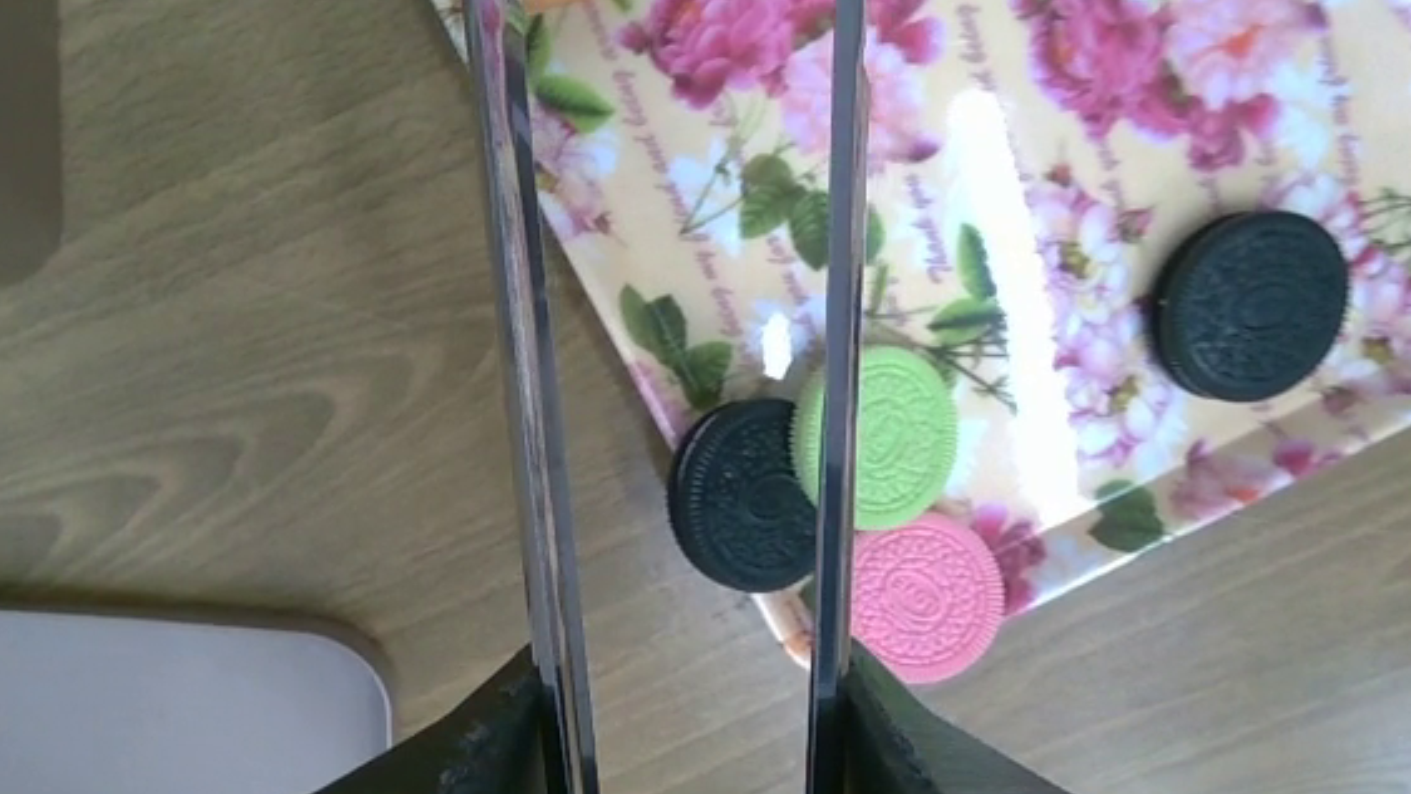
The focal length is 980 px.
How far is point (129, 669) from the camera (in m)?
0.254
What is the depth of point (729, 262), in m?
0.233
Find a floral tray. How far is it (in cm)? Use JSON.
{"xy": [1088, 94], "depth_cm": 22.5}
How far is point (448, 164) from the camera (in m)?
0.225
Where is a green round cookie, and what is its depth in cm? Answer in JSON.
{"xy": [905, 398], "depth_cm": 23.5}
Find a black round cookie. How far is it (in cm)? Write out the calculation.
Pixel: (1251, 297)
Edge pixels: (1153, 306), (1346, 306)
Apparent size = 1346 - 1153 = 193 px
Actual size ~ 4.8 cm
Depth = focal length * actual size / apparent size = 980 * 4.8 / 193 = 24.4 cm
